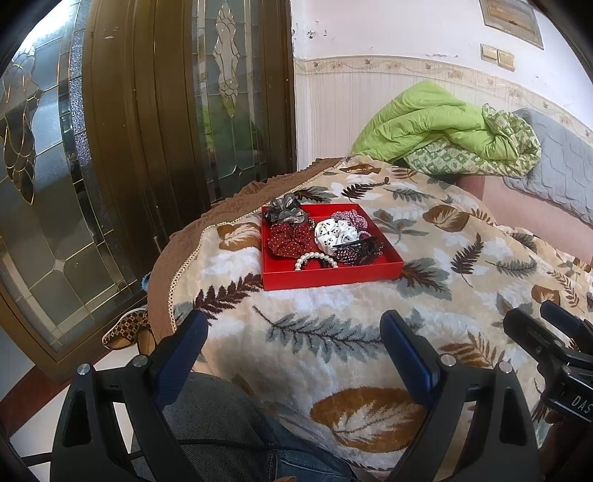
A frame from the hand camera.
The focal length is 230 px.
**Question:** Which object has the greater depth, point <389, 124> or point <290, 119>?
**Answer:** point <290, 119>

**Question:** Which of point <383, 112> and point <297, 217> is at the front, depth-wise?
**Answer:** point <297, 217>

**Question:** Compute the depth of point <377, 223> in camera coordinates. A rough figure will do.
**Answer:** 53 cm

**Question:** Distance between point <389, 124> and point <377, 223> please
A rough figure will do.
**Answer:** 51 cm

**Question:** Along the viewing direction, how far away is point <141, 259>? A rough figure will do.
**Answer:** 72 cm

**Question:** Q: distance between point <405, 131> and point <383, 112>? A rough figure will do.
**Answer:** 19 cm

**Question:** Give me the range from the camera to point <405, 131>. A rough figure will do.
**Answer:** 70 cm

